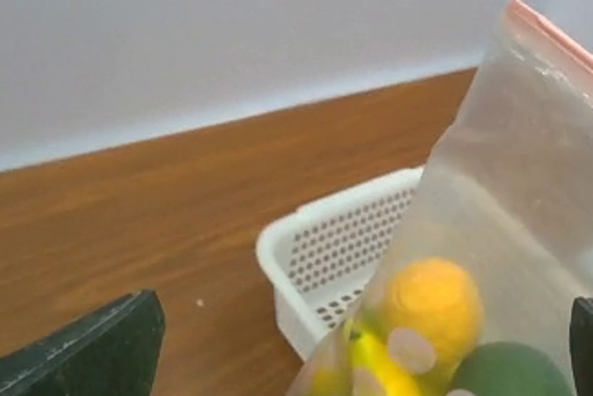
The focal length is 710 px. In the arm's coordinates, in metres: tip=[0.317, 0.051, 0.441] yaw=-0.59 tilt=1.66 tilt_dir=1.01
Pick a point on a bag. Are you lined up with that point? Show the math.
Bag: pixel (561, 191)
Where the gripper would land if lowered straight down: below the image
Offset right in the image ≈ 0.081 m
Offset up in the image ≈ 0.094 m
Image right, in the arm's axes = (cos(yaw), sin(yaw)) = (cos(-0.59), sin(-0.59)) = (0.831, -0.556)
Image up, in the arm's axes = (-sin(yaw), cos(yaw)) = (0.556, 0.831)
Move = offset right × image right + offset up × image up = 0.081 × (0.831, -0.556) + 0.094 × (0.556, 0.831) = (0.120, 0.033) m
Goal = tip + move = (0.317, 0.051) + (0.120, 0.033) = (0.437, 0.084) m
Length of the move = √(0.120² + 0.033²) = 0.124 m
Lined up (within 0.02 m)? 0.124 ≥ 0.02, so no
